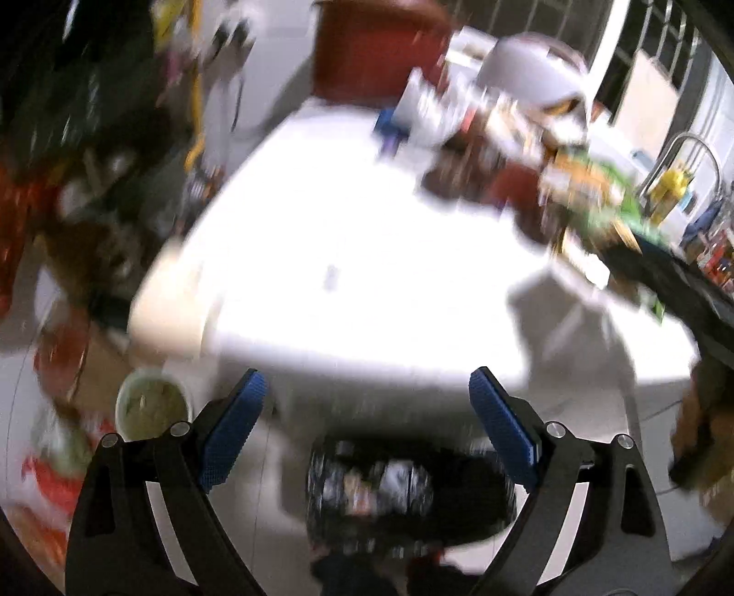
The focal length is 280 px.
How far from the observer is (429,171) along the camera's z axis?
21.9 centimetres

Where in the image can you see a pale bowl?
[152,408]

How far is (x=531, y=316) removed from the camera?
17.3 cm

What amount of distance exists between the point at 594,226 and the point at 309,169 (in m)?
0.262

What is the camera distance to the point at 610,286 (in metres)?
0.226

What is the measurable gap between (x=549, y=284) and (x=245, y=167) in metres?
0.282

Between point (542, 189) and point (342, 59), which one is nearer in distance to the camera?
point (542, 189)

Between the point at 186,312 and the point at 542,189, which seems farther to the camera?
the point at 542,189

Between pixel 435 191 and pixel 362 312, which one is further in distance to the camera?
pixel 435 191

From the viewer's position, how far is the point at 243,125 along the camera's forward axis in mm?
545

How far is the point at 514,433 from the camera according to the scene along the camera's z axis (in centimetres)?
7.1

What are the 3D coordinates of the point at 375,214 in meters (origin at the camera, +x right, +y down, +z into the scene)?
(0.005, -0.062, 0.203)

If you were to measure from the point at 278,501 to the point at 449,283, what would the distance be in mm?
156

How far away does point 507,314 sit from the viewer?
17.0 cm

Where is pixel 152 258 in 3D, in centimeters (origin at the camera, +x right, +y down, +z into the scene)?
(-60.7, -11.0, 61.8)

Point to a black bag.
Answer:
(408, 486)

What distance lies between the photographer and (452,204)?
23.3cm

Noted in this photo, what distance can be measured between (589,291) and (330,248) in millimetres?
238

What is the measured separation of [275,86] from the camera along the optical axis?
18.52 inches
